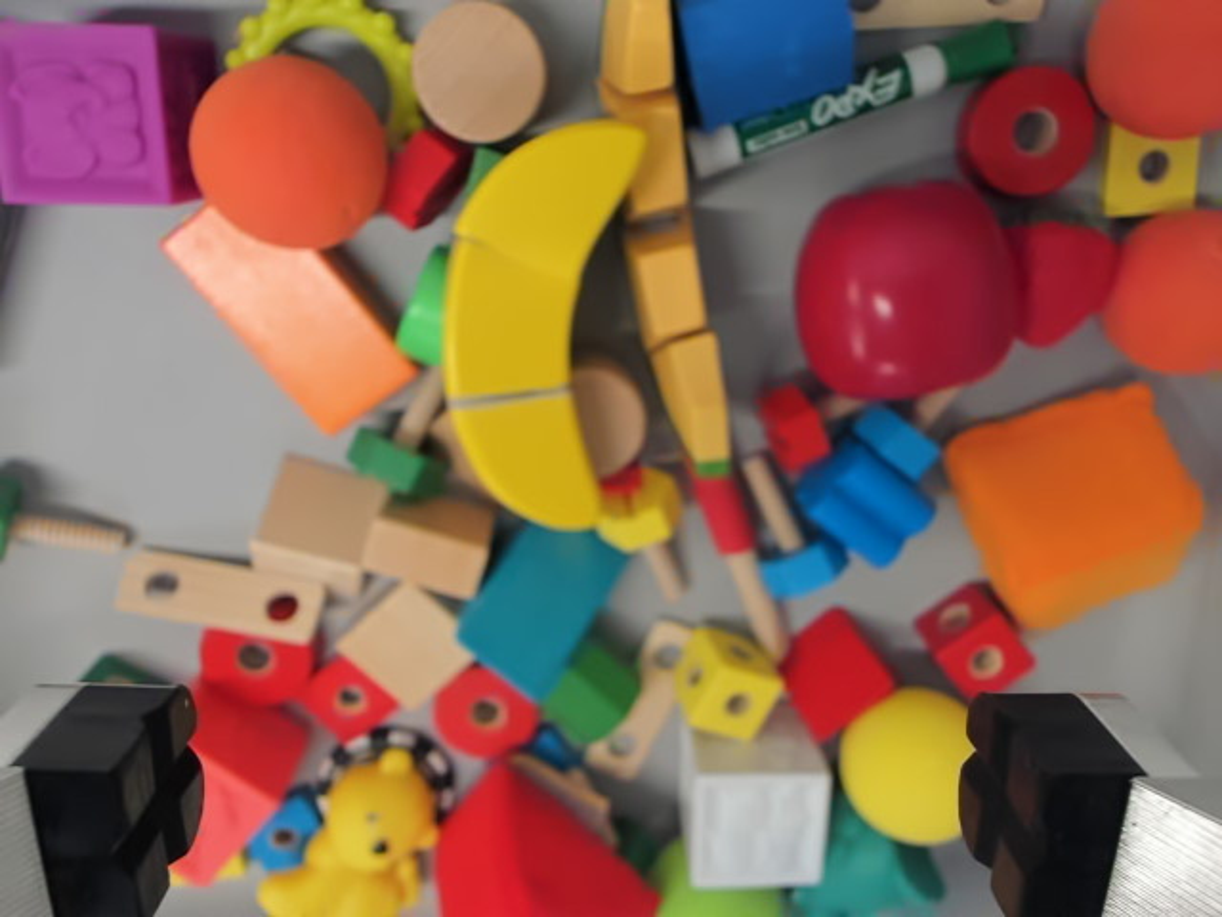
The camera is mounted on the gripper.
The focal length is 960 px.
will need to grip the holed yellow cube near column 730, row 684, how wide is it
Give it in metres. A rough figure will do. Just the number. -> 0.04
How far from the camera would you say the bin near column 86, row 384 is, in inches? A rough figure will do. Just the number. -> 15
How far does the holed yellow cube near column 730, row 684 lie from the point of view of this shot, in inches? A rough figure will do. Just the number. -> 16
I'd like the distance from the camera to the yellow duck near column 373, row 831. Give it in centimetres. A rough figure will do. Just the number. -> 41
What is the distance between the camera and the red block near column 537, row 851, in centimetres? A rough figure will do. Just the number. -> 40
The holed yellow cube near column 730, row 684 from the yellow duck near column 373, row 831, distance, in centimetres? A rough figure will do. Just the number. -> 16
